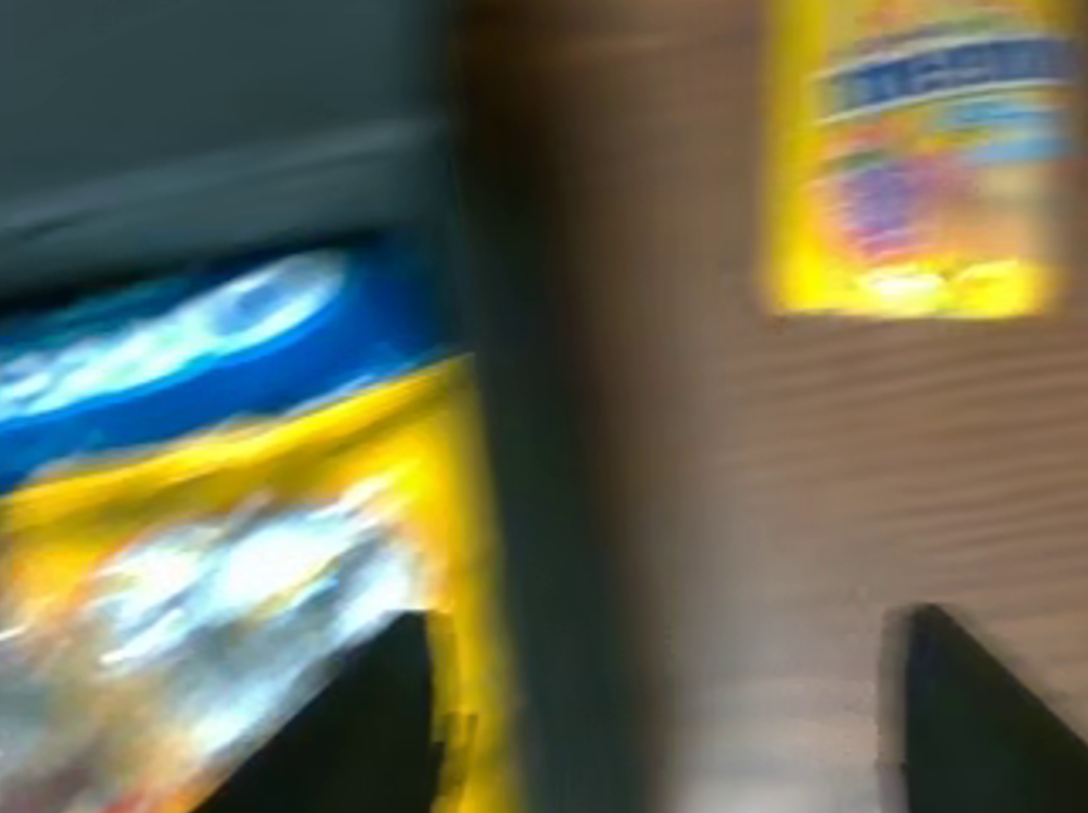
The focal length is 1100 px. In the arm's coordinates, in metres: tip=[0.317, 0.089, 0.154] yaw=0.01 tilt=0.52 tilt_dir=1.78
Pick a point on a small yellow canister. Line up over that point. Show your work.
Small yellow canister: pixel (920, 76)
Where the gripper would land: (736, 495)
Gap right in the picture ≈ 0.037 m
Gap up in the picture ≈ 0.085 m
Picture right, in the arm's axes = (cos(yaw), sin(yaw)) = (cos(0.01), sin(0.01)) = (1.000, 0.010)
Picture up, in the arm's axes = (-sin(yaw), cos(yaw)) = (-0.010, 1.000)
Move = gap right * picture right + gap up * picture up = 0.037 * (1.000, 0.010) + 0.085 * (-0.010, 1.000) = (0.036, 0.085) m
Target = tip + move = (0.317, 0.089) + (0.036, 0.085) = (0.353, 0.174) m
Length of the move = sqrt(0.036^2 + 0.085^2) = 0.092 m
Already lined up (within 0.02 m)? 0.092 >= 0.02, so no
